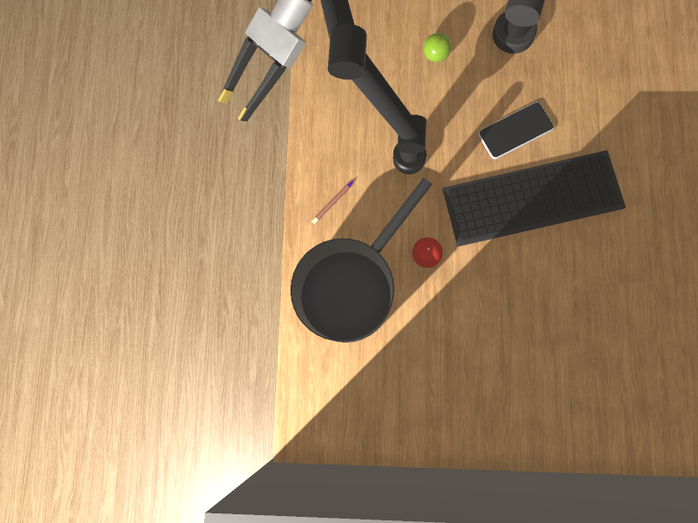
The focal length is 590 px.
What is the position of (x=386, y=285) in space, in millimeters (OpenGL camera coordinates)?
(78, -50, -1242)

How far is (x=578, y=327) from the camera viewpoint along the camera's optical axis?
1208mm

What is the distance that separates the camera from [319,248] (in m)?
1.18

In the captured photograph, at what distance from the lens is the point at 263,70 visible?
2290mm

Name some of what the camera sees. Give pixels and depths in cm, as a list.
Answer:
- keyboard [533,198]: 124.4 cm
- pen [331,202]: 127.4 cm
- phone [516,130]: 128.2 cm
- pot [348,282]: 124.8 cm

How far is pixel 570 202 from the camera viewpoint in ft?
4.06

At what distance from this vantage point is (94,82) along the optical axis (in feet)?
7.62

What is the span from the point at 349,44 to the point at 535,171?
584 millimetres

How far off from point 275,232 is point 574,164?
1.19 m

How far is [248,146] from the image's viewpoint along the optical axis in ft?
7.34

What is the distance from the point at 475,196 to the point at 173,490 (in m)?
1.49

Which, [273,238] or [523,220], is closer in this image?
[523,220]

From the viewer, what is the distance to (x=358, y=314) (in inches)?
48.61

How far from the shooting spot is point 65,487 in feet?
6.73

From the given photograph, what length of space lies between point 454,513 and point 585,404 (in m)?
0.50

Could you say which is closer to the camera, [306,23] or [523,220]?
[523,220]

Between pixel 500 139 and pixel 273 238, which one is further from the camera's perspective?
pixel 273 238

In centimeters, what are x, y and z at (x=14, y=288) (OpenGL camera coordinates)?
(-123.8, -10.2, -219.0)
